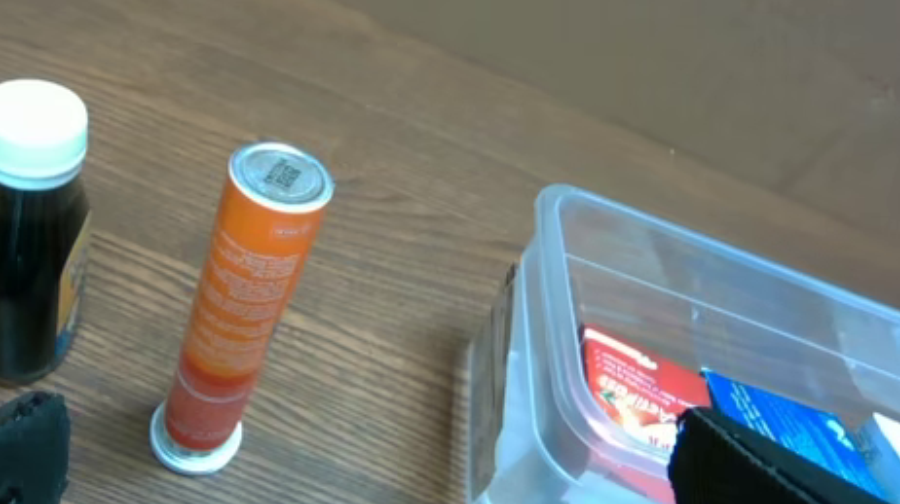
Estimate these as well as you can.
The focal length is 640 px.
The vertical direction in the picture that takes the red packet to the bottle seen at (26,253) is up.
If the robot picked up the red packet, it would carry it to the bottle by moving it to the left in the frame.
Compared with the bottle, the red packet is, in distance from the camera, farther.
